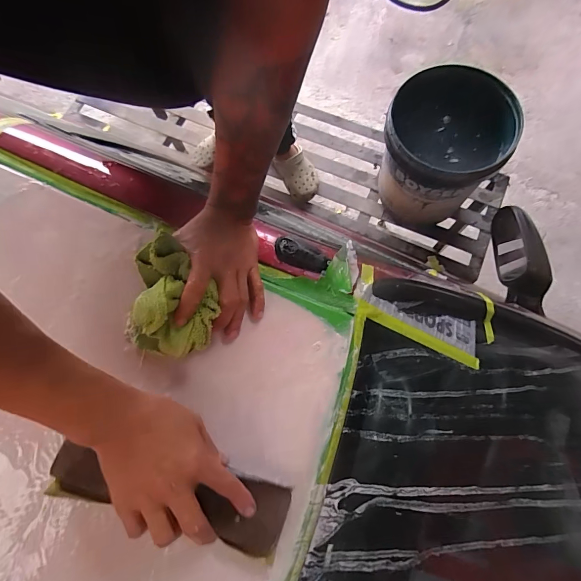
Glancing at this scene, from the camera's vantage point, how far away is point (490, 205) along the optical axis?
1147 mm

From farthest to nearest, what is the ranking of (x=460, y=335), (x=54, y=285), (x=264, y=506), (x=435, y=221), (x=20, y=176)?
(x=435, y=221), (x=460, y=335), (x=20, y=176), (x=54, y=285), (x=264, y=506)

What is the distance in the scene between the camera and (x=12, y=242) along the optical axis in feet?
1.387

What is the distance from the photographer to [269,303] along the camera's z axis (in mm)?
441

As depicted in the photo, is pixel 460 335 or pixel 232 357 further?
pixel 460 335

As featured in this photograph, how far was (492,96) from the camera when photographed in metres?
0.911

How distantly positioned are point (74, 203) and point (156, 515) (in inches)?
15.13

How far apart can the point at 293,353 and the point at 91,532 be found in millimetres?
266

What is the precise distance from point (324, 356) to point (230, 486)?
0.171 m

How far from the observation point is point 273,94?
1.026ft

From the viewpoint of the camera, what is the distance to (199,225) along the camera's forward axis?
405 mm

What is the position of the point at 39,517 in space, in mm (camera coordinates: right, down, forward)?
(-244, 221, 350)

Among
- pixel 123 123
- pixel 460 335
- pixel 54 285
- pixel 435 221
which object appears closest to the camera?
pixel 54 285

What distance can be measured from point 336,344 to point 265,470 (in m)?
0.161

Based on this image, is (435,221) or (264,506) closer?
(264,506)

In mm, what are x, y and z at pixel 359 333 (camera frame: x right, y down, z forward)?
(89, 55, 453)

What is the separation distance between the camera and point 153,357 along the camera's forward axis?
0.401 metres

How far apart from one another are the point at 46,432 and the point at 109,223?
250mm

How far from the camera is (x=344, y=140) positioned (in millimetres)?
1260

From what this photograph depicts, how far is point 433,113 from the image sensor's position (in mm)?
966

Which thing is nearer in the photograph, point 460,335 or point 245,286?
point 245,286

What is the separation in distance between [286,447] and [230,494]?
78mm

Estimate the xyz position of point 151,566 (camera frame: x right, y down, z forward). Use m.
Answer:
(-0.134, 0.266, 0.344)
